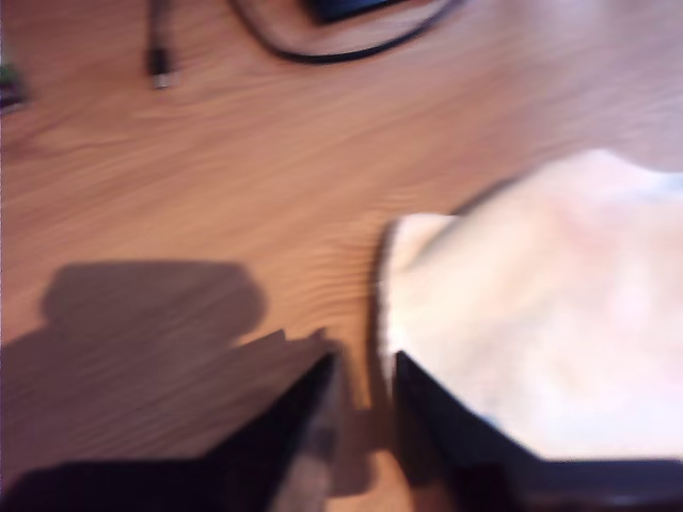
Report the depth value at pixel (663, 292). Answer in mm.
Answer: Roughly 253 mm from the viewpoint.
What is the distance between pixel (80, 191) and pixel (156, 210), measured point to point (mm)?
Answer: It's about 35 mm.
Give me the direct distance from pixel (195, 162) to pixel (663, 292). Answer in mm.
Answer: Best guess: 251 mm.
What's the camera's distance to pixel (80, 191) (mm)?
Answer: Roughly 228 mm from the viewpoint.
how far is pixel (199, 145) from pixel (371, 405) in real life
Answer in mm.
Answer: My estimate is 155 mm.
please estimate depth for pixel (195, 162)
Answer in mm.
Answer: 244 mm.
